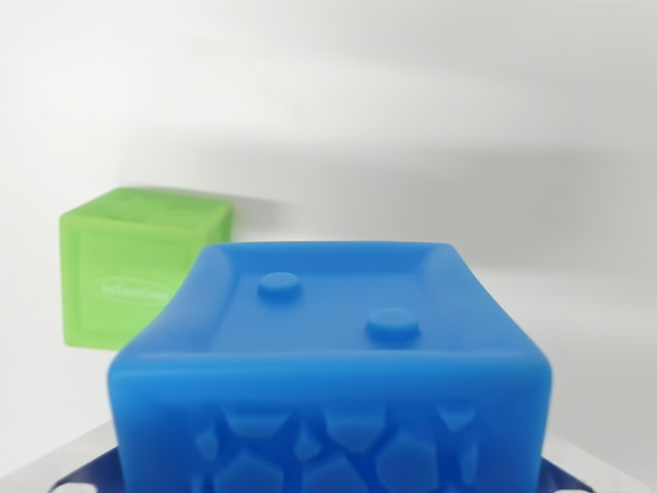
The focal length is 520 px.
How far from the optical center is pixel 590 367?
266mm

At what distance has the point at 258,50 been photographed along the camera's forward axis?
22.5 centimetres

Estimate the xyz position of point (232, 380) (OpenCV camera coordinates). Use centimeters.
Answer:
(-1.3, 1.7, 6.7)

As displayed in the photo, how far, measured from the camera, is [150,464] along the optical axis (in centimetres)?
7.2

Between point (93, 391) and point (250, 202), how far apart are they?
0.436 feet

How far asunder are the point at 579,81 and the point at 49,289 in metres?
0.265

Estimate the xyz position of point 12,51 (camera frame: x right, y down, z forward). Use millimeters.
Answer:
(-141, -85, 227)

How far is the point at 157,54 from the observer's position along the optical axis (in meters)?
0.226

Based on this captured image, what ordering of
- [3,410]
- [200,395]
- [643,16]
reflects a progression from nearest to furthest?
[200,395], [643,16], [3,410]

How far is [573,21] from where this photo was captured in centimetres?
22.1

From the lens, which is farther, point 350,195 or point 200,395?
point 350,195

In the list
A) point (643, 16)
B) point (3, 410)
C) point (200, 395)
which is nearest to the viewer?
point (200, 395)

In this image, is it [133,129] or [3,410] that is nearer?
[133,129]

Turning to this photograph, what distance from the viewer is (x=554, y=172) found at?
0.239 meters

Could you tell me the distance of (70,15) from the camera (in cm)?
22.3

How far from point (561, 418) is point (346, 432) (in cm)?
24.5

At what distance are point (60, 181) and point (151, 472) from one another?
0.208 metres

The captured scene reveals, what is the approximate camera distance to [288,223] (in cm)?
24.7

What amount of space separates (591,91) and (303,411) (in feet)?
0.711

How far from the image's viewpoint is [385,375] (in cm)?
6.8

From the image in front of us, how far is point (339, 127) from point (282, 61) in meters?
0.037

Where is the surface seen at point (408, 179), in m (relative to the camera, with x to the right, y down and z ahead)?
(0.033, -0.032, 0.240)
